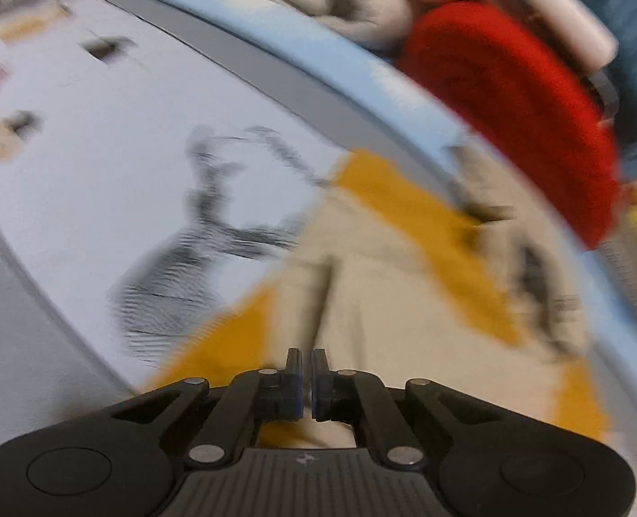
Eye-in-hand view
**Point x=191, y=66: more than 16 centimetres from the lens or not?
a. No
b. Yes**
b

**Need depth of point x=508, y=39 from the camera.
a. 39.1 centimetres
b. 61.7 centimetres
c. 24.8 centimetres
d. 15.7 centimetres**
a

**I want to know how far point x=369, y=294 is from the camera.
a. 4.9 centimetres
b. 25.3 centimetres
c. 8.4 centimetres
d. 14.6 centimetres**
b

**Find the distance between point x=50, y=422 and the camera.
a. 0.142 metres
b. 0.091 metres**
a

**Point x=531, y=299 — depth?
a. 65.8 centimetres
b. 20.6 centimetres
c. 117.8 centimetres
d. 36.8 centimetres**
d

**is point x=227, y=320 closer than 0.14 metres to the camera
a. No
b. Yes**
a

